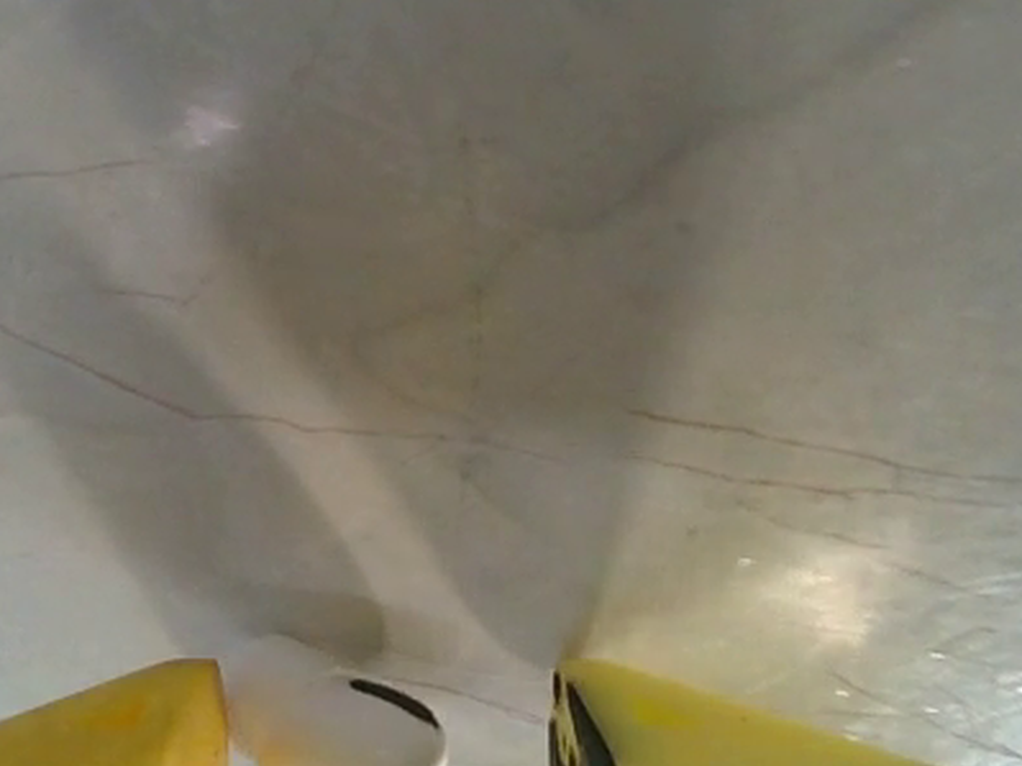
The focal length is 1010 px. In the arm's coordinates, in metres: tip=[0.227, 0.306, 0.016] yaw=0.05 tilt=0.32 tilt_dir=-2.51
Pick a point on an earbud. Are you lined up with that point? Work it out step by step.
Earbud: at (336, 762)
Spot straight below the gripper: (385, 713)
Error right in the picture ≈ -0.003 m
Error up in the picture ≈ -0.001 m
Picture right, in the arm's axes = (cos(yaw), sin(yaw)) = (cos(0.05), sin(0.05)) = (0.999, 0.050)
Picture up, in the arm's axes = (-sin(yaw), cos(yaw)) = (-0.050, 0.999)
Move = error right × picture right + error up × picture up = -0.003 × (0.999, 0.050) + (-0.001) × (-0.050, 0.999) = (-0.003, -0.001) m
New position = tip + move = (0.227, 0.306) + (-0.003, -0.001) = (0.224, 0.305) m
Length of the move = √((-0.003)² + (-0.001)²) = 0.003 m
Lined up (within 0.02 m)? 0.003 < 0.02, so yes
